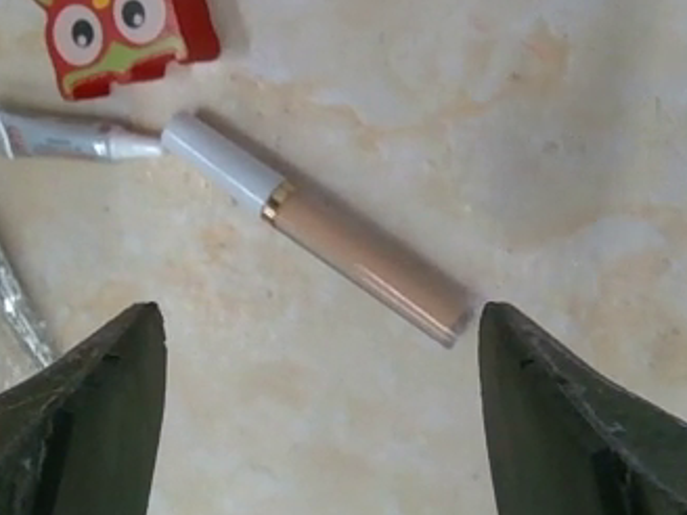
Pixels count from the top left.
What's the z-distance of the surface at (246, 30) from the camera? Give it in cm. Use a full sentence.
The surface at (246, 30) sits 26.3cm from the camera.
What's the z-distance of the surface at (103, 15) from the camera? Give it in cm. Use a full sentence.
The surface at (103, 15) sits 25.9cm from the camera.
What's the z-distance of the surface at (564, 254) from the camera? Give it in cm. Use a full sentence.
The surface at (564, 254) sits 24.5cm from the camera.
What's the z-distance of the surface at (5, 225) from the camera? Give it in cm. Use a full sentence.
The surface at (5, 225) sits 31.5cm from the camera.
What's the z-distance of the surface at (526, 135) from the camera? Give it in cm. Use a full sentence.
The surface at (526, 135) sits 24.0cm from the camera.
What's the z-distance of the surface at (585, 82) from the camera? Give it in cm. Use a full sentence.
The surface at (585, 82) sits 23.1cm from the camera.
